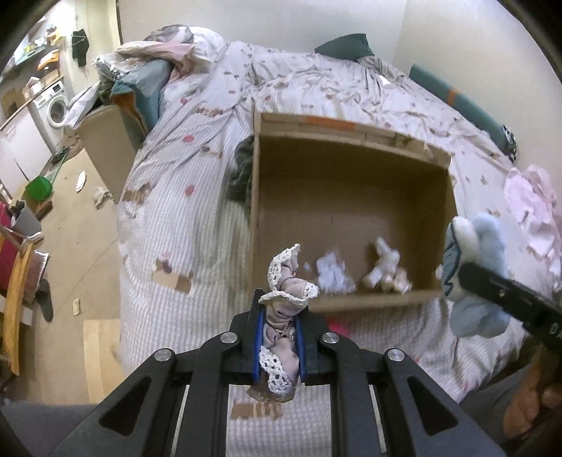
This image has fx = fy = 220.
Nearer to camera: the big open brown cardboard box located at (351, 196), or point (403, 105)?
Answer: the big open brown cardboard box located at (351, 196)
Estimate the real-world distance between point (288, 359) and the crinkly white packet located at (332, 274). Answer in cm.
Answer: approx. 22.8 centimeters
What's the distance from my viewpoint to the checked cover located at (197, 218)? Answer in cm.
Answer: approx. 32.9 centimeters
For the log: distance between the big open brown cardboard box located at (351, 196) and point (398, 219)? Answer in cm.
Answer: approx. 9.4 centimeters
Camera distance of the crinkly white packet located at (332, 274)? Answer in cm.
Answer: approx. 29.2 centimeters
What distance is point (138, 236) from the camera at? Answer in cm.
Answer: approx. 31.7 centimeters
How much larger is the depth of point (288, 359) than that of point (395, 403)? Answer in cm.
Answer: approx. 3.2 centimeters
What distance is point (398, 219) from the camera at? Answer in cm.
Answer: approx. 32.5 centimeters
